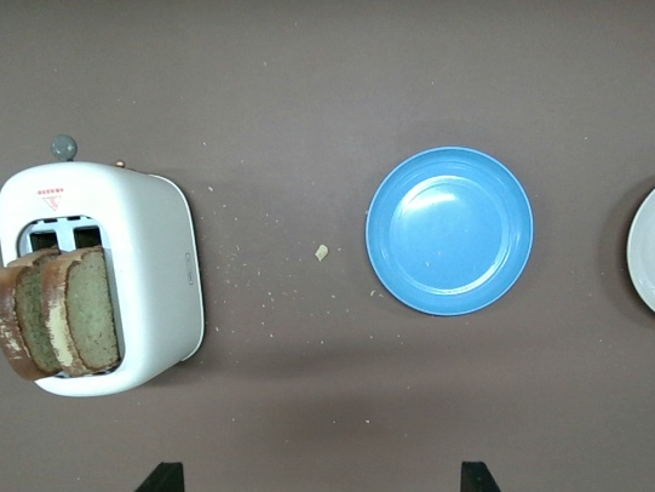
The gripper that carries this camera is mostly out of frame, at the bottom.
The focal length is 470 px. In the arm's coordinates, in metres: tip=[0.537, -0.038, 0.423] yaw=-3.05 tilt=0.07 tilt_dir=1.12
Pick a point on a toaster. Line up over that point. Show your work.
Toaster: at (68, 205)
Spot straight below the gripper: (358, 293)
Error right in the picture ≈ -0.259 m
Error up in the picture ≈ 0.108 m
Picture right, in the arm's axes = (cos(yaw), sin(yaw)) = (cos(-3.05), sin(-3.05)) = (-0.996, -0.091)
Picture up, in the arm's axes = (-sin(yaw), cos(yaw)) = (0.091, -0.996)
Move = error right × picture right + error up × picture up = -0.259 × (-0.996, -0.091) + 0.108 × (0.091, -0.996) = (0.268, -0.084) m
New position = tip + move = (0.537, -0.038) + (0.268, -0.084) = (0.805, -0.122) m
Distance to move = √(0.268² + (-0.084)²) = 0.281 m
Lined up before moving (within 0.02 m)? 0.281 ≥ 0.02, so no
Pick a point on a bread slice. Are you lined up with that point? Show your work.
Bread slice: at (15, 284)
Spot straight below the gripper: (358, 293)
Error right in the picture ≈ -0.268 m
Error up in the picture ≈ 0.044 m
Picture right, in the arm's axes = (cos(yaw), sin(yaw)) = (cos(-3.05), sin(-3.05)) = (-0.996, -0.091)
Picture up, in the arm's axes = (-sin(yaw), cos(yaw)) = (0.091, -0.996)
Move = error right × picture right + error up × picture up = -0.268 × (-0.996, -0.091) + 0.044 × (0.091, -0.996) = (0.271, -0.019) m
New position = tip + move = (0.537, -0.038) + (0.271, -0.019) = (0.808, -0.057) m
Distance to move = √(0.271² + (-0.019)²) = 0.272 m
Lined up (within 0.02 m)? 0.272 ≥ 0.02, so no
